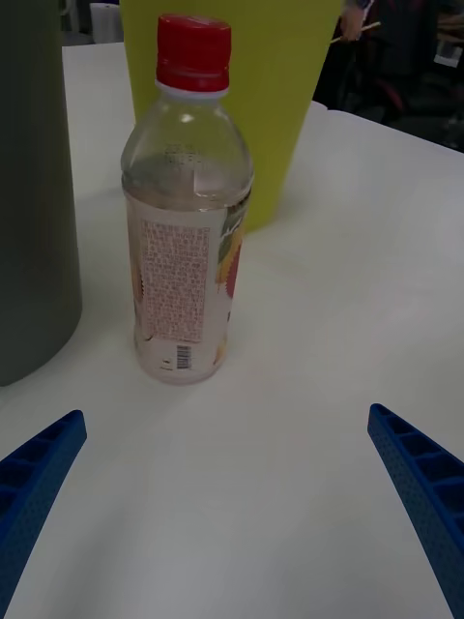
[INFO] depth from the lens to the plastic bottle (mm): 177
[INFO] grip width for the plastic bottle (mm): 61
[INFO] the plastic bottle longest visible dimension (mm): 207
